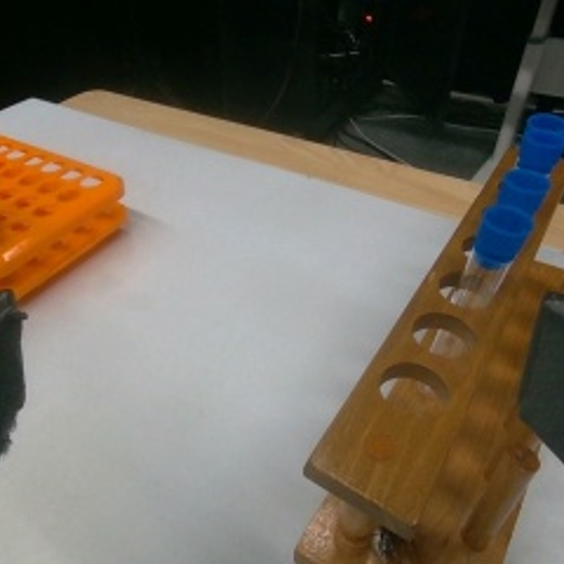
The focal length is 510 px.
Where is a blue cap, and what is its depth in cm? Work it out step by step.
Location: (506, 224)
Endpoints: (493, 267), (512, 206)
Size in the image = √((512 - 493)² + (267 - 206)²) = 64 px
Physical size ≈ 2.2 cm
Depth = focal length · physical size / size in the image = 510 · 2.2 / 64 = 17.5 cm
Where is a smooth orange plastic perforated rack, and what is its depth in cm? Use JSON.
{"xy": [55, 196], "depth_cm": 36.1}
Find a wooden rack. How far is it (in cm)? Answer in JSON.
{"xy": [424, 464], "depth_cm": 15.2}
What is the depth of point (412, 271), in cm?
34.6
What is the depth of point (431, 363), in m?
0.180
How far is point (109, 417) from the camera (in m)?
0.275
